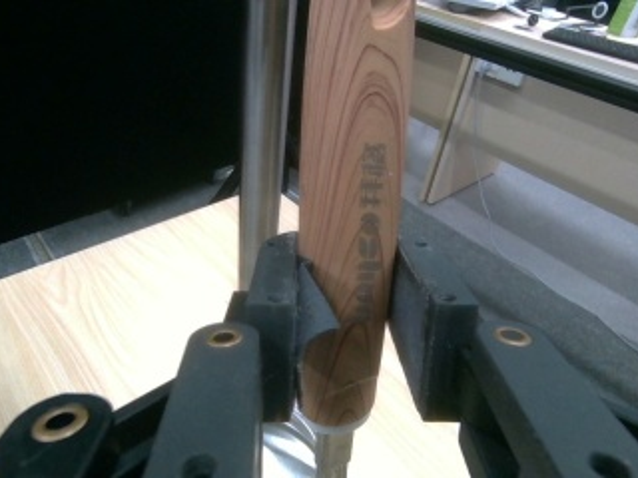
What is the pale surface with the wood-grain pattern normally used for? Setting things on
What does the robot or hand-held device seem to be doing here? It seems to be gripping a utensil by its wooden handle.
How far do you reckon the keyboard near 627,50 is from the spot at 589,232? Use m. 0.73 m
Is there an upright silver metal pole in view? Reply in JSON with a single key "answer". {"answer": "yes"}
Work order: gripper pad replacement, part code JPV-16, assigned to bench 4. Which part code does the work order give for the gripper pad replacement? The work order gives the part code JPV-16.
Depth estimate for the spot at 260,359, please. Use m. 0.07 m
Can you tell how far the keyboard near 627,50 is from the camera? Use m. 1.21 m
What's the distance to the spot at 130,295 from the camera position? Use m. 0.50 m
